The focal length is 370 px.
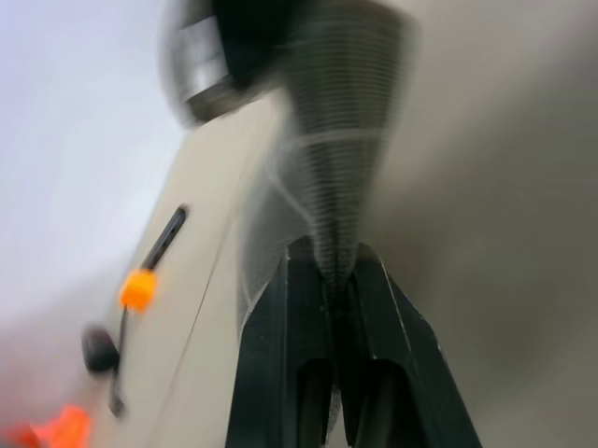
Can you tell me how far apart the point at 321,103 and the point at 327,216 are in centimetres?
2.3

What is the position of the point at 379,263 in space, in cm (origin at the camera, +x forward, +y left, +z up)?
(7.2, -1.6, -0.7)

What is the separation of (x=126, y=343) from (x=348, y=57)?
443 mm

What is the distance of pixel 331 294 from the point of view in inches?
2.80

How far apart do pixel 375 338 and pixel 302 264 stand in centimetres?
1.9

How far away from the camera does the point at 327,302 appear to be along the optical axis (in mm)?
66

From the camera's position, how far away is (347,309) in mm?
69

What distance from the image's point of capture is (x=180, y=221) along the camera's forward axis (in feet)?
1.412

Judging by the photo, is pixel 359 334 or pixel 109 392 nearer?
pixel 359 334

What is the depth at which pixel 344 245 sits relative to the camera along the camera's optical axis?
0.070 meters

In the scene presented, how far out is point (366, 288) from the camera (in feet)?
0.219

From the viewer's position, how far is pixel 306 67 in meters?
0.074

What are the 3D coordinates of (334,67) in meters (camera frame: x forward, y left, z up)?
(0.073, -0.007, 0.031)

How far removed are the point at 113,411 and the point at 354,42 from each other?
42.9 centimetres

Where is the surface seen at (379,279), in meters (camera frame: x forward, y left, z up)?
(0.069, -0.015, -0.010)

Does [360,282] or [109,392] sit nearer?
[360,282]

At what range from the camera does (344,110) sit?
2.84 inches

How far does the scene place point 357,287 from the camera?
2.64 inches

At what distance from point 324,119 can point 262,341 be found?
0.142 feet

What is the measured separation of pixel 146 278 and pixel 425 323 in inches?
16.04
